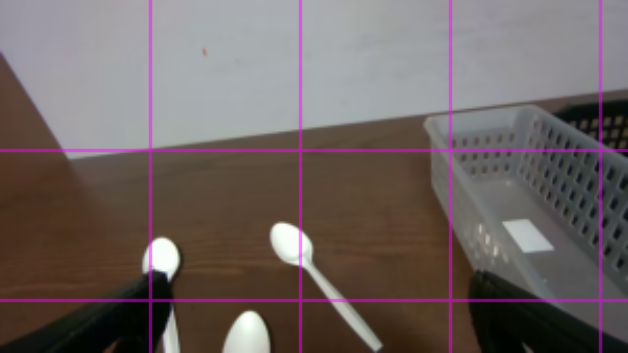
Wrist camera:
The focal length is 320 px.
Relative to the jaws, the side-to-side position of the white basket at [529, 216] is 22.8 centimeters to the right.
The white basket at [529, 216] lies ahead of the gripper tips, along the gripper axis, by 21.4 centimeters.
